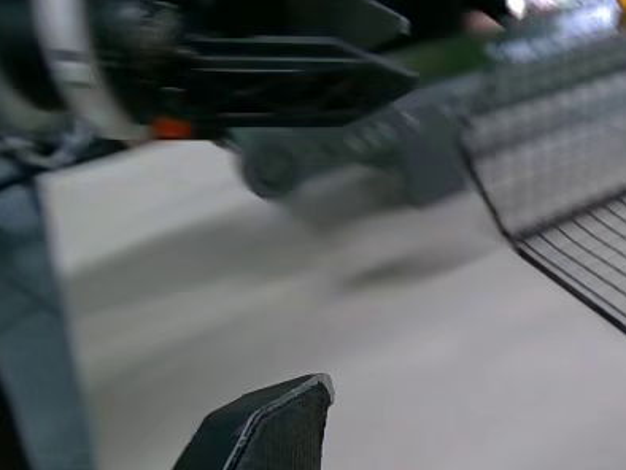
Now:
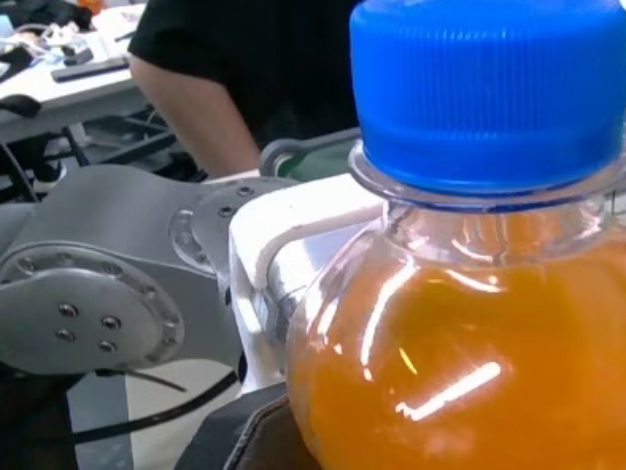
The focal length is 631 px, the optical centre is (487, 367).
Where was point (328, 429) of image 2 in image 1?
moved
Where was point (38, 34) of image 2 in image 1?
out of view
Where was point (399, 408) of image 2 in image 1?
moved
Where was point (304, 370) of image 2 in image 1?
moved
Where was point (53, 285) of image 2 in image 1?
out of view
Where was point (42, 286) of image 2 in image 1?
out of view
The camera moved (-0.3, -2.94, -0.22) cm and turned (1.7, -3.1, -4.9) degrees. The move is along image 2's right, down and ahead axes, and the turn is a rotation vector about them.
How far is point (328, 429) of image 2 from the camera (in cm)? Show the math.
Match in image 1: it moved, so can't triangulate
Depth by eye ≈ 7.6 cm
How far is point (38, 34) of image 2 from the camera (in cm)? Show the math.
Match in image 1: out of view, so can't triangulate
Depth by eye ≈ 102.6 cm
